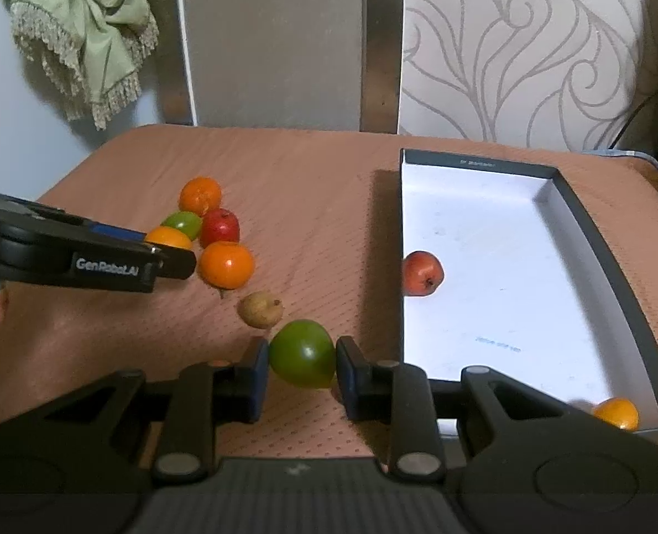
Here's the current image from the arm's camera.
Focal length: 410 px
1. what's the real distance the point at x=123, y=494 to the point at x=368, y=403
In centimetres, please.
7 centimeters.
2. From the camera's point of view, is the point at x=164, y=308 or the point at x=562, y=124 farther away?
The point at x=562, y=124.
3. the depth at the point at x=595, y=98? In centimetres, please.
55 centimeters.
